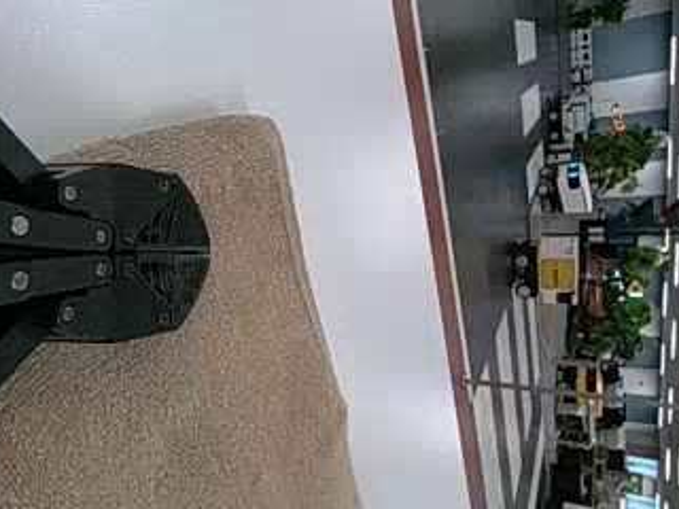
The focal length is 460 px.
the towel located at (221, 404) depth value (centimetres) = 23.8
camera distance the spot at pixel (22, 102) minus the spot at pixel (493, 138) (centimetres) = -418.8
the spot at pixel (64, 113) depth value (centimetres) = 18.4
